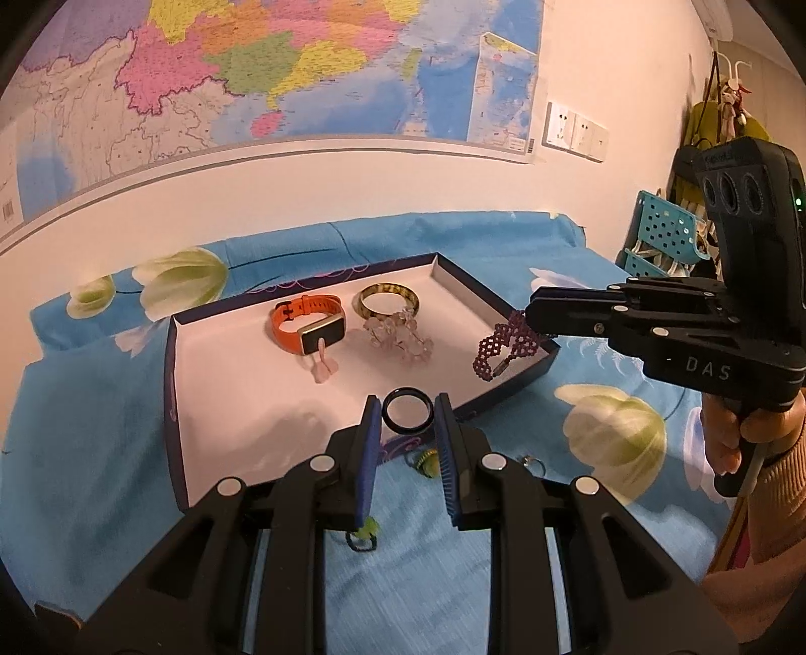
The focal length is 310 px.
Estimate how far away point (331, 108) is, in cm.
28.6
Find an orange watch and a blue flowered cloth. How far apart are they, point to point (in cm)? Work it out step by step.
Orange watch: at (303, 342), depth ≈ 23.7 cm
Blue flowered cloth: at (569, 412), depth ≈ 22.6 cm
Offset in the image plane ≈ 22.6 cm
Depth offset = 23.7 - 22.6 = 1.1 cm
Distance = √(offset in the image plane² + depth offset²) = √(22.6² + 1.1²) = 22.6 cm
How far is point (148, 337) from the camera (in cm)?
23.0
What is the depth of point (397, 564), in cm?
13.2
